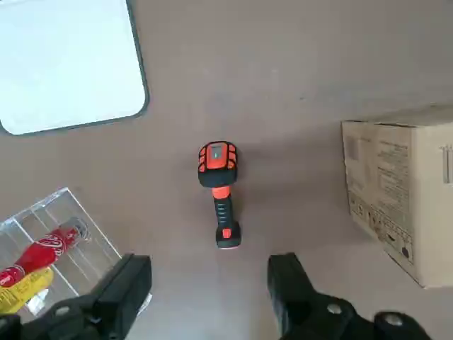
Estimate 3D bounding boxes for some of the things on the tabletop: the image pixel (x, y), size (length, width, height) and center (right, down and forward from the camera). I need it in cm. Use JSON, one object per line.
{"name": "orange black handheld tool", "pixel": [217, 167], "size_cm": [19.6, 6.8, 9.5], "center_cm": [-0.3, 4.7, 51.4]}

